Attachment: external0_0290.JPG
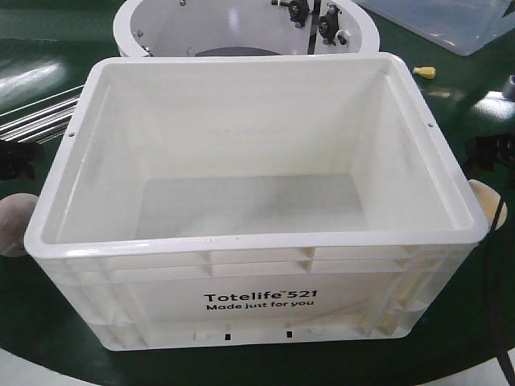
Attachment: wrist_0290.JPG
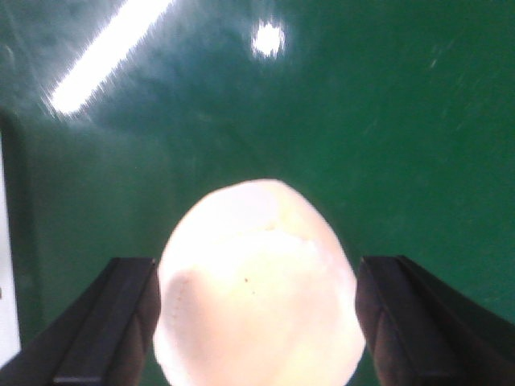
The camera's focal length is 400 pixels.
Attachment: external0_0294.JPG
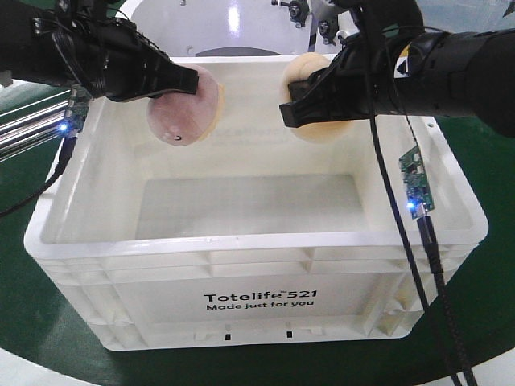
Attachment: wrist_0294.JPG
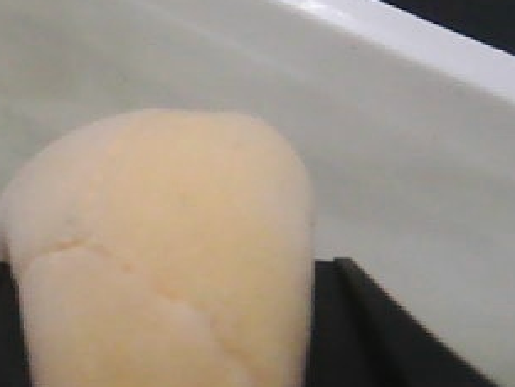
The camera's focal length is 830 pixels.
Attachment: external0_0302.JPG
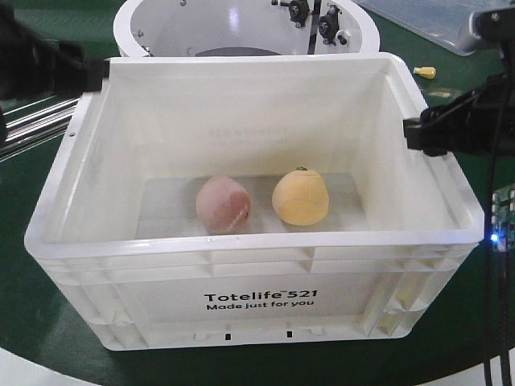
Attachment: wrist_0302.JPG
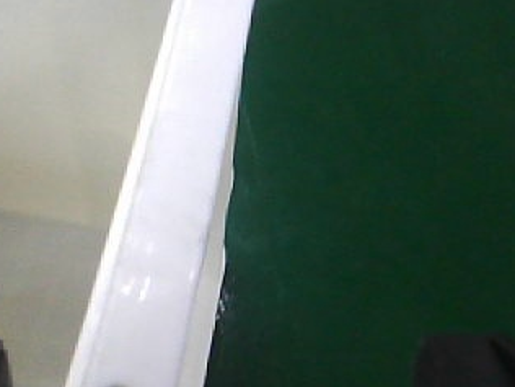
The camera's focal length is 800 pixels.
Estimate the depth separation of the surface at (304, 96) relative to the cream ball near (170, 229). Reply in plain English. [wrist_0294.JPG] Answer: The distance from the camera to the surface at (304, 96) exceeds that to the cream ball near (170, 229) by 115 mm.
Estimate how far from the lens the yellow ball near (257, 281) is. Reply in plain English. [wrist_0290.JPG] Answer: The picture puts the yellow ball near (257, 281) at a depth of 126 mm.
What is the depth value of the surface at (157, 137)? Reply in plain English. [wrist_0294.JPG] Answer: The z-distance from the camera to the surface at (157, 137) is 107 mm.
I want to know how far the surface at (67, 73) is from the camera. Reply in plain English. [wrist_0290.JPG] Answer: The range from the camera to the surface at (67, 73) is 206 mm.
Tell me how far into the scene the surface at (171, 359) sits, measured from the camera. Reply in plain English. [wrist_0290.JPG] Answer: Relative to the camera, the surface at (171, 359) sits at a depth of 126 mm.
